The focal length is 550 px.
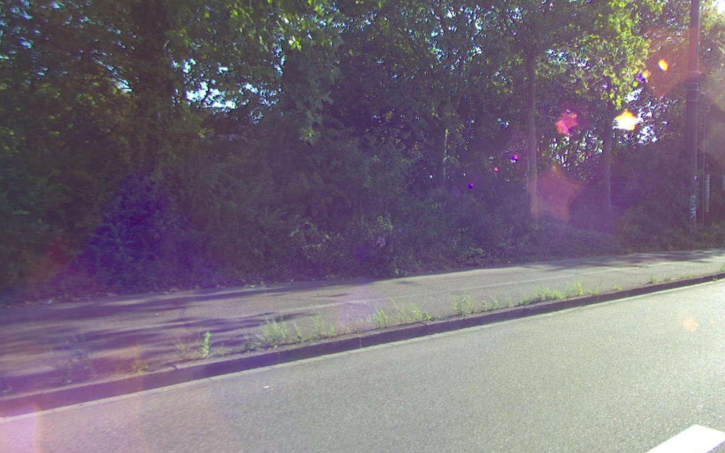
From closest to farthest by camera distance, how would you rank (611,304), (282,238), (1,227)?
1. (1,227)
2. (611,304)
3. (282,238)

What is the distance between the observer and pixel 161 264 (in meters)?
8.94

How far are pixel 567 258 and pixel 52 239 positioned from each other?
1136 cm

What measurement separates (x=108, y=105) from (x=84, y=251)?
12.9ft

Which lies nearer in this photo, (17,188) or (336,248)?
(17,188)

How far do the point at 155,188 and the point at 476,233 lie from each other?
26.3ft

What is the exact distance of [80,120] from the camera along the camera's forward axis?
12.2m

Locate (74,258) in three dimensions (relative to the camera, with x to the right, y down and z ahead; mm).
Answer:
(-4710, 490, 9570)

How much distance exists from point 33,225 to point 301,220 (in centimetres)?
405

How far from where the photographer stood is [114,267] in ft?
27.6

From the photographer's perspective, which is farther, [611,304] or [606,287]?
[606,287]

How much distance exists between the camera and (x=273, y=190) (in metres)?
11.6

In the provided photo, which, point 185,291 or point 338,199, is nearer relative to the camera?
point 185,291

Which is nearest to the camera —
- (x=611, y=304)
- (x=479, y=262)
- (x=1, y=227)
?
(x=1, y=227)

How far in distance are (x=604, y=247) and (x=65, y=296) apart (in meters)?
14.0

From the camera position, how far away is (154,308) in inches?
295

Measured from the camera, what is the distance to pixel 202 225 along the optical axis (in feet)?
32.4

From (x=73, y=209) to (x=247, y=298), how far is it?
3.34m

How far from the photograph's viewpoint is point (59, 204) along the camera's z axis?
9.53 meters

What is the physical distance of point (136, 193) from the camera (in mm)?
8918

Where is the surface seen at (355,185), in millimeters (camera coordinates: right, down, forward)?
(-124, -797, 11287)

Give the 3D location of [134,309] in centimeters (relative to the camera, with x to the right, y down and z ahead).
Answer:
(-289, 102, 736)

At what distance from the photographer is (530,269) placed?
38.6ft
